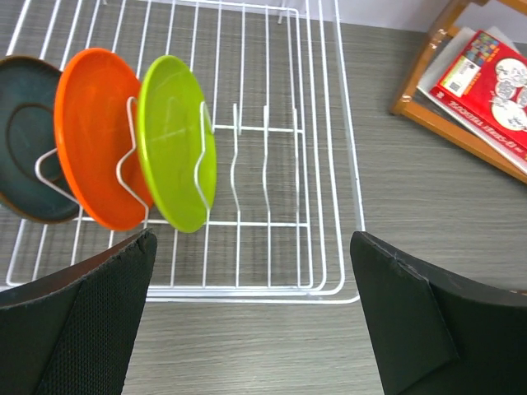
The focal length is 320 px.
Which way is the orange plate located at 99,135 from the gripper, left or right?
left
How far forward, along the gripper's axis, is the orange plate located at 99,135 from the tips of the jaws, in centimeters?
11.9 centimeters
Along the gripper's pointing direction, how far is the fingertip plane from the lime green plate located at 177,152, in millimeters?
114 millimeters
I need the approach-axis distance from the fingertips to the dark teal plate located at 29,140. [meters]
0.120 meters
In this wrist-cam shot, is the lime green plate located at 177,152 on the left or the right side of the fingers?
left
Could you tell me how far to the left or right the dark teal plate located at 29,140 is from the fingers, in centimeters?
18.4 centimeters left
